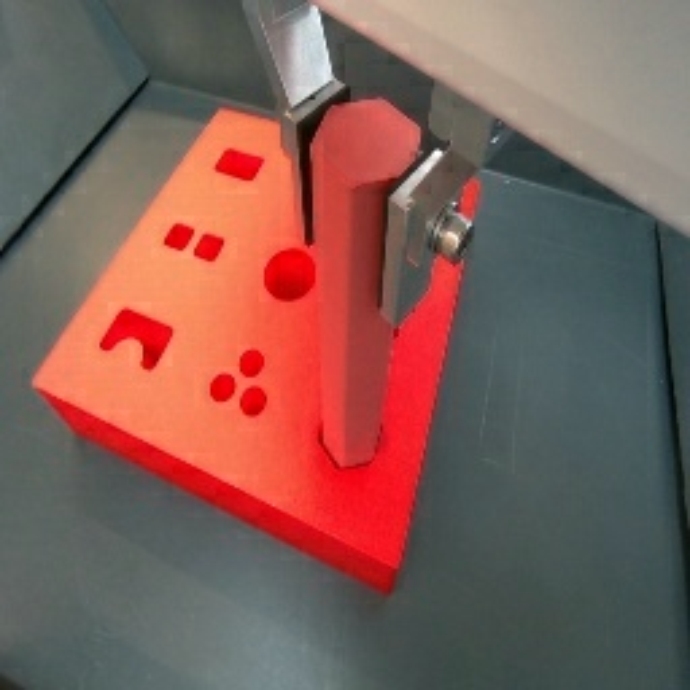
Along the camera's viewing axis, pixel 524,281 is 35 centimetres out.
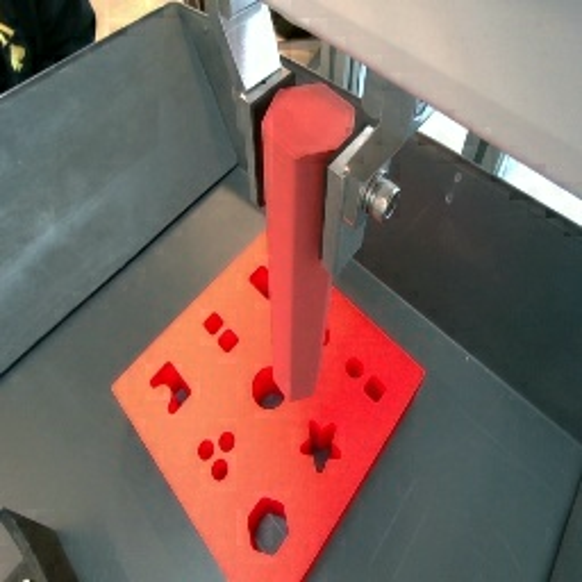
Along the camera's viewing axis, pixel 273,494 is 31 centimetres out.
